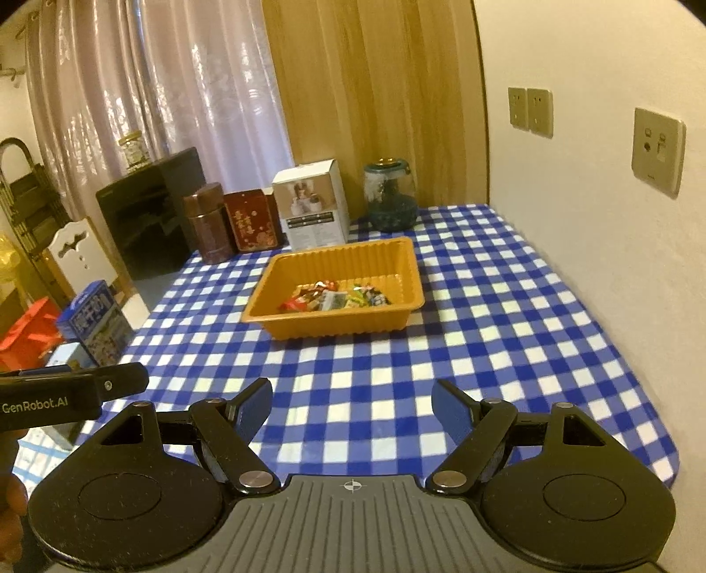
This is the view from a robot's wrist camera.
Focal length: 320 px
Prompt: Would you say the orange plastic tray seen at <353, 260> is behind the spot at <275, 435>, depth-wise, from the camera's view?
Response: Yep.

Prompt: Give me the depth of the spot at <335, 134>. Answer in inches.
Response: 29.5 inches.

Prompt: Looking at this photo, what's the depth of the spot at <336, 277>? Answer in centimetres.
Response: 65.2 centimetres.

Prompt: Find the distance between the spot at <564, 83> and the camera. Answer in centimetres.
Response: 36.4 centimetres.

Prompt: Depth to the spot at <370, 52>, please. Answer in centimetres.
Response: 61.9 centimetres.

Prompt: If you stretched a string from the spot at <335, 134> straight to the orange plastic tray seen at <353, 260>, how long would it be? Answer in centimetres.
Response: 36.2 centimetres.

